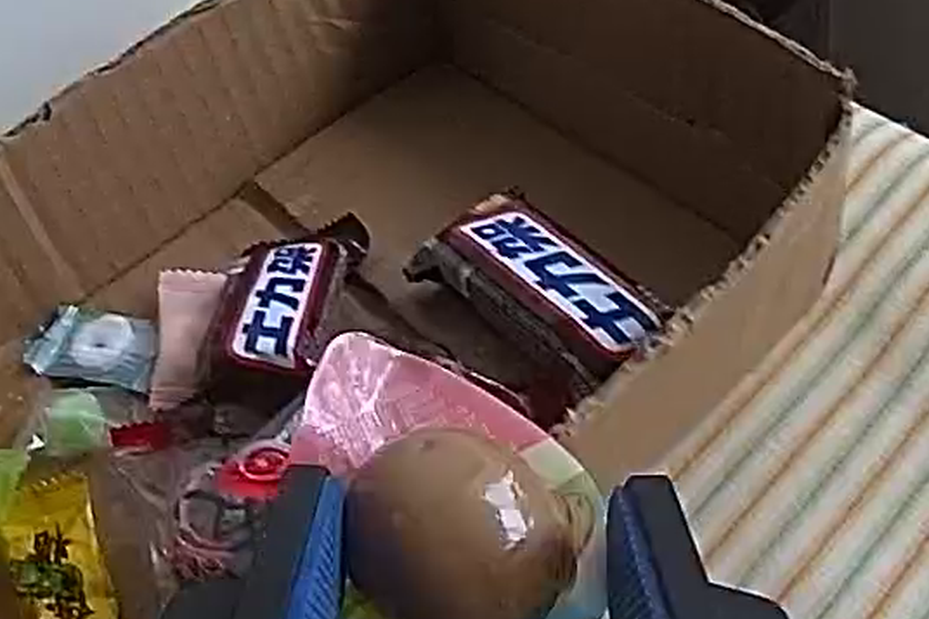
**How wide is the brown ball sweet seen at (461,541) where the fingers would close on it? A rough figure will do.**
1 inch

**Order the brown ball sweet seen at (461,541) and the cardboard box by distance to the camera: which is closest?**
The brown ball sweet

